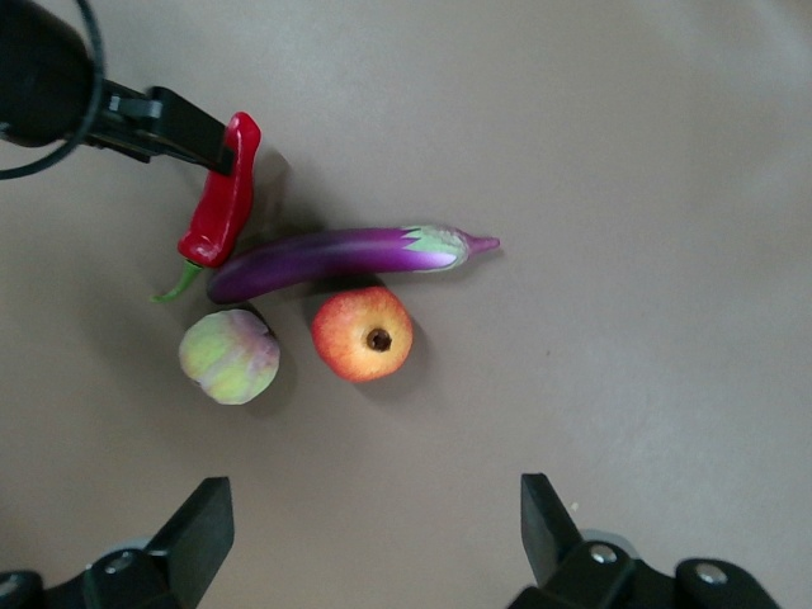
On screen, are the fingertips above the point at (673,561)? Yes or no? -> Yes.
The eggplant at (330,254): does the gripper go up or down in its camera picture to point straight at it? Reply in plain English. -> Shift up, then it points at the eggplant at (330,254).
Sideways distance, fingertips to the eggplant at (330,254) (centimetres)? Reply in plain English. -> 5.0 cm to the left or so.
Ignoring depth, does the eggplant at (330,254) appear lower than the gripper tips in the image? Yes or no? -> No.
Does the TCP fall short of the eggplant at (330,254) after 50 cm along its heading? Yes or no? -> No
